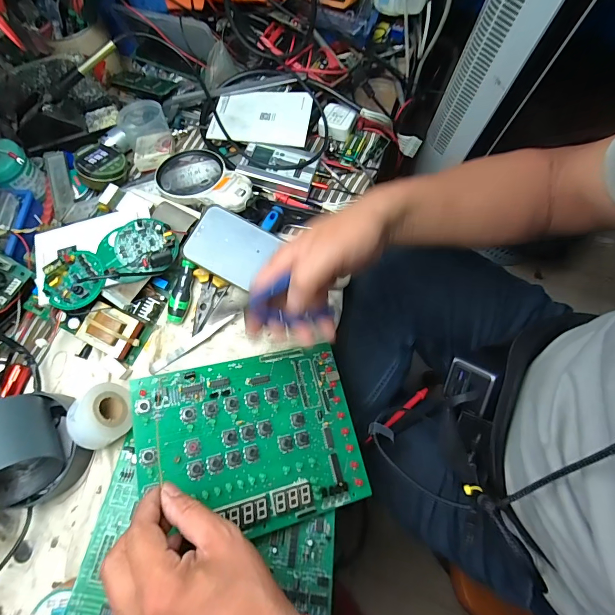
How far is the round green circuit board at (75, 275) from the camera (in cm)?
41.5
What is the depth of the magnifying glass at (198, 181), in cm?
49.0
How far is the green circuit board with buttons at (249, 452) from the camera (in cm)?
35.9
